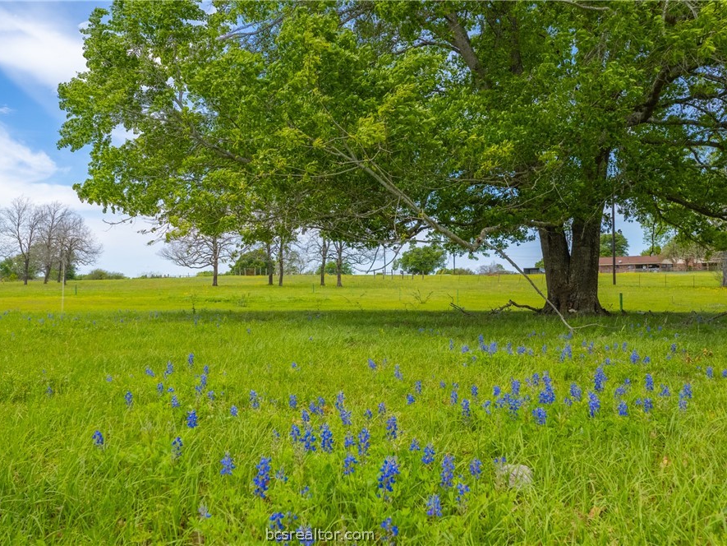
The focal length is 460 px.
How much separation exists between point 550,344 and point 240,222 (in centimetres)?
769

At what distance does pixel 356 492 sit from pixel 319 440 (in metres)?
0.73

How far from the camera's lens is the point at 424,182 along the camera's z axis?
10.7 meters

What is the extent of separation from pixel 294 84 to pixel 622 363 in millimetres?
7576

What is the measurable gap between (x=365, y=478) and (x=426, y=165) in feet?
28.0

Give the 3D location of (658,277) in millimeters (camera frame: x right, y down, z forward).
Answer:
(44102, 676, 73570)

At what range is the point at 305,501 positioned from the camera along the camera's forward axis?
7.65 ft

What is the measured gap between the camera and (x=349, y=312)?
18.5 m

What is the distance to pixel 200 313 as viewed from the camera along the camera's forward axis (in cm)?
1671

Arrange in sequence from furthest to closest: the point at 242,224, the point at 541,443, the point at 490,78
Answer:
the point at 490,78, the point at 242,224, the point at 541,443

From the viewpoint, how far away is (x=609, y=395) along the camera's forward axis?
477cm

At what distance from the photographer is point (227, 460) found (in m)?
2.68

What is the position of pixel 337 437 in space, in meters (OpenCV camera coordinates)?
(-0.21, 1.24, 3.42)

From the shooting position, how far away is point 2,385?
453 centimetres

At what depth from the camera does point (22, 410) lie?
3.84m

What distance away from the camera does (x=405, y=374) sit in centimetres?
573

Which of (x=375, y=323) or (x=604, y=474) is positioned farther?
(x=375, y=323)

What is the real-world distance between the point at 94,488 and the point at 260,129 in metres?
9.98

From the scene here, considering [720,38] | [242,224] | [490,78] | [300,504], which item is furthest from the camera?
[490,78]

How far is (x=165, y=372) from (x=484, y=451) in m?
3.99

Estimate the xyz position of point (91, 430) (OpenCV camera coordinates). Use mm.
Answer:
(-2110, 1219, 3344)

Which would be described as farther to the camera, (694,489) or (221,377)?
(221,377)

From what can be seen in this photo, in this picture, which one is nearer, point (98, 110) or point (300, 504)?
point (300, 504)
